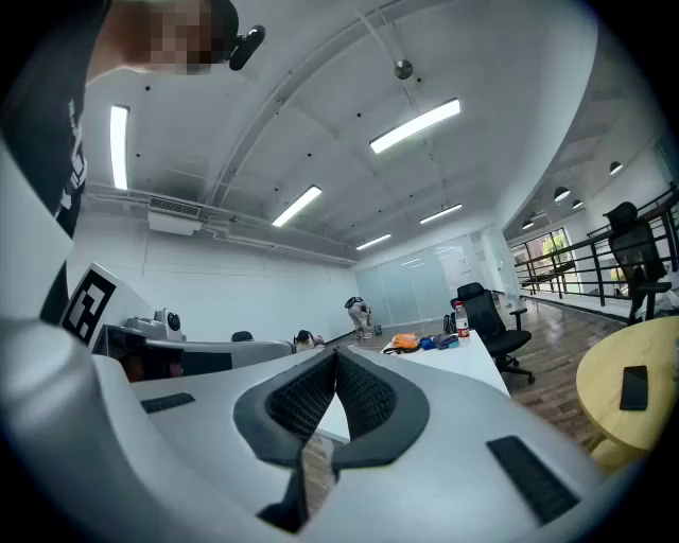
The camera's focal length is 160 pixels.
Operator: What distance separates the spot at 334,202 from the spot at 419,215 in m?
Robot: 3.26 m
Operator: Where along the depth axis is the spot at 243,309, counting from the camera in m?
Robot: 3.30 m
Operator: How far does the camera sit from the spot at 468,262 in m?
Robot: 4.21 m
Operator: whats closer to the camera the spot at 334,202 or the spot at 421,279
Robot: The spot at 334,202
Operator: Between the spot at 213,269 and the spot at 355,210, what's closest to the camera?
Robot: The spot at 213,269
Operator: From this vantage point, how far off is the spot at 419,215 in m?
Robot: 5.26 m
